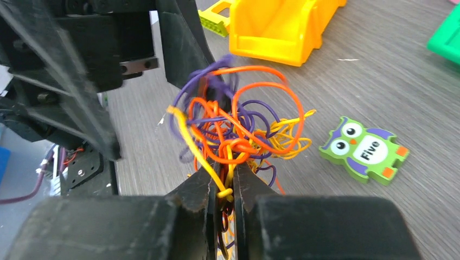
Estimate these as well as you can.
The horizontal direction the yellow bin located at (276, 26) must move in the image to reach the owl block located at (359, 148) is right.
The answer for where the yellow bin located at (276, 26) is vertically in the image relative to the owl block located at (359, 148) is up.
